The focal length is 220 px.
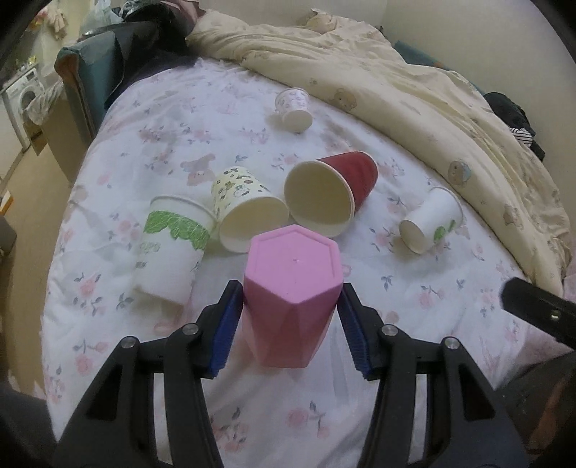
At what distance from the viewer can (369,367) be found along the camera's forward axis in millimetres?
62

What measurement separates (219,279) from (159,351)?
145 millimetres

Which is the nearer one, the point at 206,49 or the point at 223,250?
the point at 223,250

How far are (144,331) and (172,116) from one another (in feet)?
1.215

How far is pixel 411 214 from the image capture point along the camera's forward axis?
256 mm

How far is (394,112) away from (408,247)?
0.934 ft

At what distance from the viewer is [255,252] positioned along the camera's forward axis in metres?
0.110

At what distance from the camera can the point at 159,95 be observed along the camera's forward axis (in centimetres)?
37.2

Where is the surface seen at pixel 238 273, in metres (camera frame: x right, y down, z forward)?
(-0.051, 0.042, 0.216)

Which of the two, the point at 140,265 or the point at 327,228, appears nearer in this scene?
the point at 140,265

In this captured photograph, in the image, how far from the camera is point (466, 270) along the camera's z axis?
256mm

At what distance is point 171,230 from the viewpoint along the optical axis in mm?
158

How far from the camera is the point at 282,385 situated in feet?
0.529

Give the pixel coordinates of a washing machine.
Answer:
[25, 94]

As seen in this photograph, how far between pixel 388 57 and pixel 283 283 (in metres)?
1.157

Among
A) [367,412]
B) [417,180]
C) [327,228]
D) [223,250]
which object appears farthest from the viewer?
[417,180]

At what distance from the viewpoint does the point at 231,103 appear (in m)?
0.397

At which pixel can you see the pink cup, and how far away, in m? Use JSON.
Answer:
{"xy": [291, 288], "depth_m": 0.095}

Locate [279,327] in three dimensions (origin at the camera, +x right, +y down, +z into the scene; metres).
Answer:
(-0.005, 0.048, 0.103)
